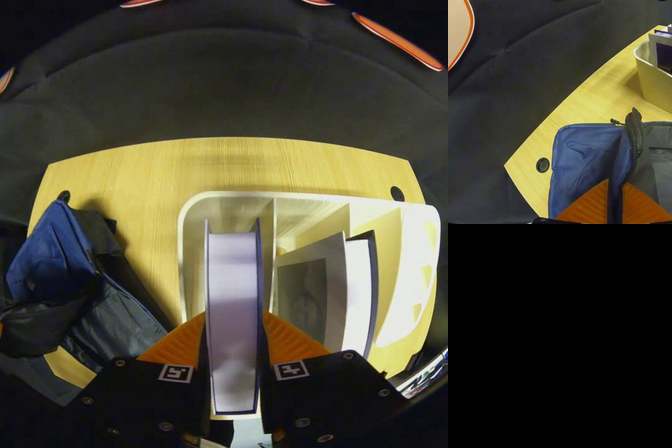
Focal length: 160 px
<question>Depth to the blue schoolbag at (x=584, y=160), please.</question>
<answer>32.1 centimetres</answer>
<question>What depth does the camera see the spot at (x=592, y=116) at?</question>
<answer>51.0 centimetres</answer>
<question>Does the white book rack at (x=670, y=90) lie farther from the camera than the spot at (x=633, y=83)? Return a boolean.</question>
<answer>False</answer>
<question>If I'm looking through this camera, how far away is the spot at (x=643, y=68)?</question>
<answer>33.5 centimetres</answer>
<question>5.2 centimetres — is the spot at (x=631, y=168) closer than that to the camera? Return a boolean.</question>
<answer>False</answer>
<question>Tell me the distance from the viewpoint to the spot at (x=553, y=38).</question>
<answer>39.5 centimetres</answer>
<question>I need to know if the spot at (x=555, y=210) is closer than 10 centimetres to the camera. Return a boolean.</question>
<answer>False</answer>
